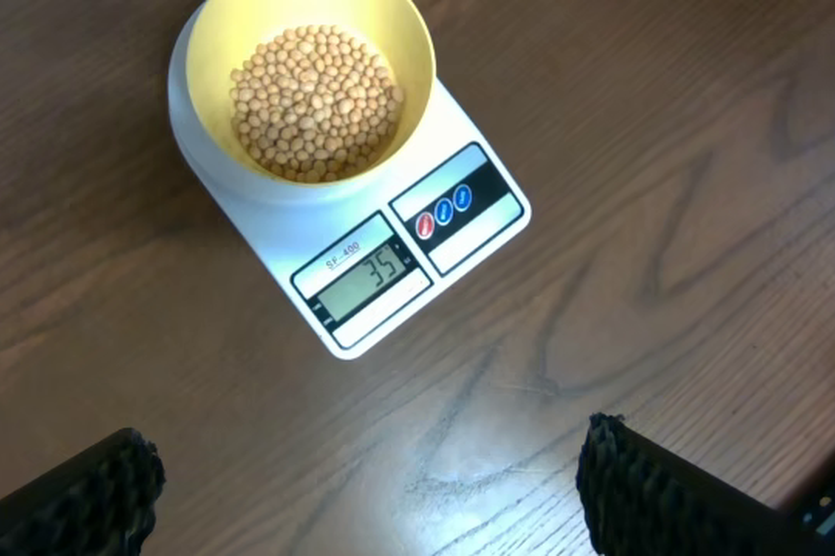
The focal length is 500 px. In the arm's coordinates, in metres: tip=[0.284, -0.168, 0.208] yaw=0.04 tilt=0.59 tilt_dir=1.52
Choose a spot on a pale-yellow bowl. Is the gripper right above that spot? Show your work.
Pale-yellow bowl: pixel (237, 23)
Where the gripper would land: (348, 379)
Gap right in the image: about -0.061 m
Gap up in the image: about 0.186 m
Image right, in the arm's axes = (cos(yaw), sin(yaw)) = (cos(0.04), sin(0.04)) = (0.999, 0.040)
Image up, in the arm's axes = (-sin(yaw), cos(yaw)) = (-0.040, 0.999)
Move = gap right * image right + gap up * image up = -0.061 * (0.999, 0.040) + 0.186 * (-0.040, 0.999) = (-0.068, 0.183) m
Goal = tip + move = (0.284, -0.168) + (-0.068, 0.183) = (0.216, 0.015) m
Length of the move = sqrt((-0.068)^2 + 0.183^2) = 0.195 m
Lined up (within 0.02 m)? 0.195 >= 0.02, so no
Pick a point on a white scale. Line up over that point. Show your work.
White scale: pixel (364, 246)
Where the gripper would land: (348, 379)
Gap right in the image: about 0.008 m
Gap up in the image: about 0.079 m
Image right, in the arm's axes = (cos(yaw), sin(yaw)) = (cos(0.04), sin(0.04)) = (0.999, 0.040)
Image up, in the arm's axes = (-sin(yaw), cos(yaw)) = (-0.040, 0.999)
Move = gap right * image right + gap up * image up = 0.008 * (0.999, 0.040) + 0.079 * (-0.040, 0.999) = (0.005, 0.079) m
Goal = tip + move = (0.284, -0.168) + (0.005, 0.079) = (0.289, -0.089) m
Length of the move = sqrt(0.005^2 + 0.079^2) = 0.079 m
Already lined up (within 0.02 m)? 0.079 >= 0.02, so no
